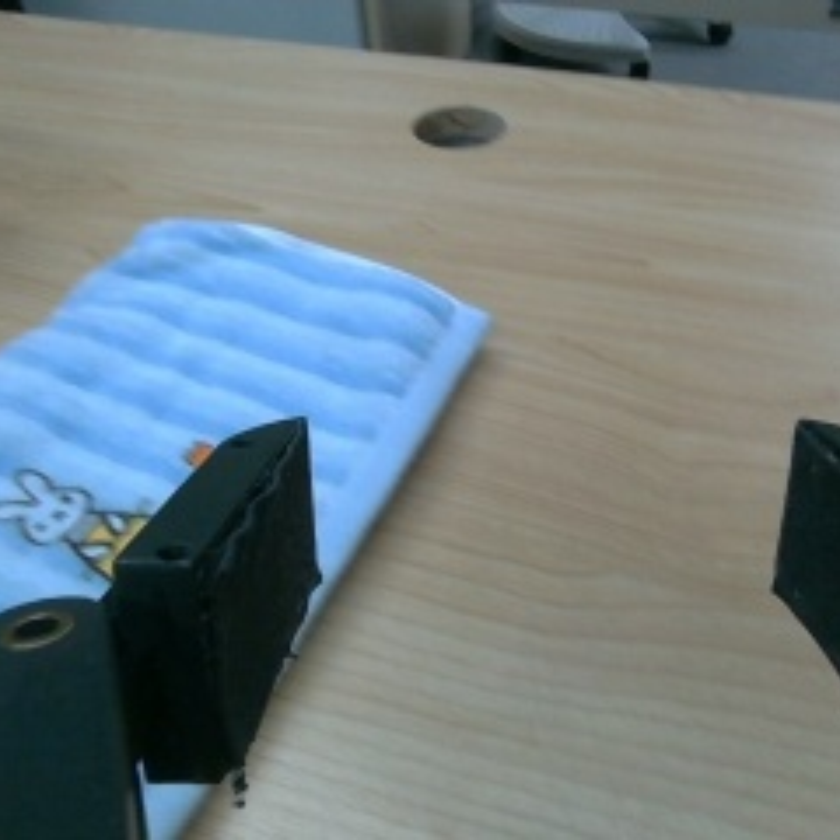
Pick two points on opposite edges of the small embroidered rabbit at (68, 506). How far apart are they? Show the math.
Real size ≈ 1.7 cm
Endpoints: (51, 543), (78, 486)
Apparent size = sqrt((78 - 51)^2 + (543 - 486)^2) = 63 px
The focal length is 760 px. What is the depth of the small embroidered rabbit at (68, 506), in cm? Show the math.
Depth = focal length * real size / apparent size = 760 * 1.7 / 63 = 20.5 cm
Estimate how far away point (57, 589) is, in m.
0.191
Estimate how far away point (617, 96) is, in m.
0.423
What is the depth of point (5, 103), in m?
0.427
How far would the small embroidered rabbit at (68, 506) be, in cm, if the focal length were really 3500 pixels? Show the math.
Depth = focal length * real size / apparent size = 3500 * 1.7 / 63 = 94.4 cm
